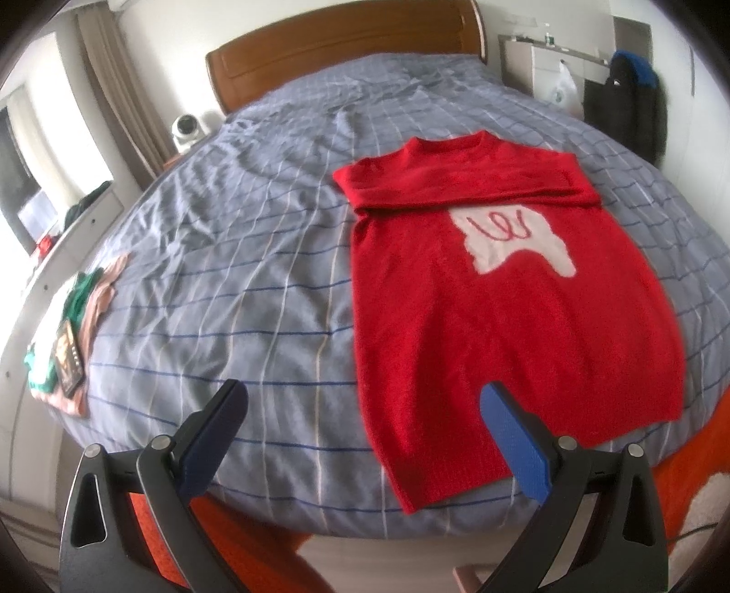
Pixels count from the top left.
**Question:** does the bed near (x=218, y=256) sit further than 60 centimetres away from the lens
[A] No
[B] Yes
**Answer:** A

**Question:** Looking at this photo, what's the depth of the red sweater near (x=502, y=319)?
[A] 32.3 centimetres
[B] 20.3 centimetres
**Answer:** B

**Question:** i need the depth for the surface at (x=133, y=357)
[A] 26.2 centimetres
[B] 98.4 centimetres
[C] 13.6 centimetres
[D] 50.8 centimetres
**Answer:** A

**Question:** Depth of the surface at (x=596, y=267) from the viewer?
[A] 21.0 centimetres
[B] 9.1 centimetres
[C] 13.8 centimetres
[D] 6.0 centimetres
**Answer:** A

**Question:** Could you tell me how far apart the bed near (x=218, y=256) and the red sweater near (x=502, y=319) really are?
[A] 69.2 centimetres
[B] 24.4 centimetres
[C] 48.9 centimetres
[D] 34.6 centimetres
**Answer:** D

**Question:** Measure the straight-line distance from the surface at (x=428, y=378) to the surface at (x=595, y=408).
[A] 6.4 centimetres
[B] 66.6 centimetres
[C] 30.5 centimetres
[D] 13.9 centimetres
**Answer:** D

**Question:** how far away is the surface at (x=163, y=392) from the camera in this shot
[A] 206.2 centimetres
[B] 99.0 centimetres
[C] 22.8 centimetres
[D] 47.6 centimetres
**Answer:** C

